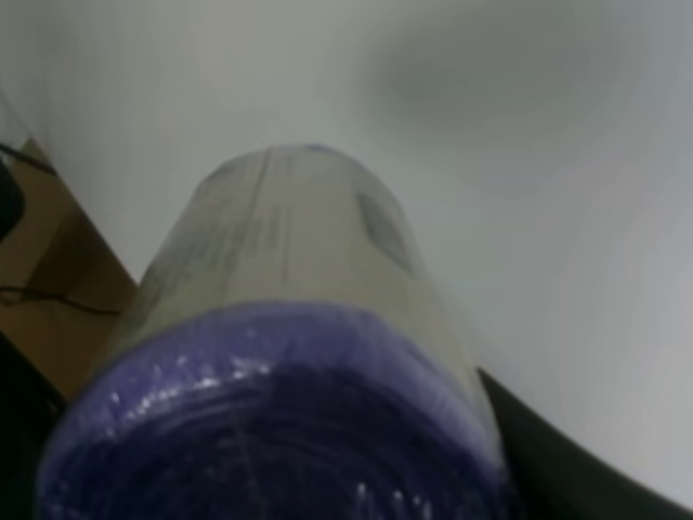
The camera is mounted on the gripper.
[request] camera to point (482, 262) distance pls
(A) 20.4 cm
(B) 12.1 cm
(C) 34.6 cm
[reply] (C)
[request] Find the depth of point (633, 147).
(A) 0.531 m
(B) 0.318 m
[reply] (B)
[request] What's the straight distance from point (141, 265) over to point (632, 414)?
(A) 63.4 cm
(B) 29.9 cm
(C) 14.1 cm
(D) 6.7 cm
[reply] (B)
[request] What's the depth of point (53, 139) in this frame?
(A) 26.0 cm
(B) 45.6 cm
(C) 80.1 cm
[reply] (B)
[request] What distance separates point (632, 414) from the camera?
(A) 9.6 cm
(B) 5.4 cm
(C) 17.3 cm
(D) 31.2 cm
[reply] (D)
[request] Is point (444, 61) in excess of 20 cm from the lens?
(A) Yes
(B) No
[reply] (A)
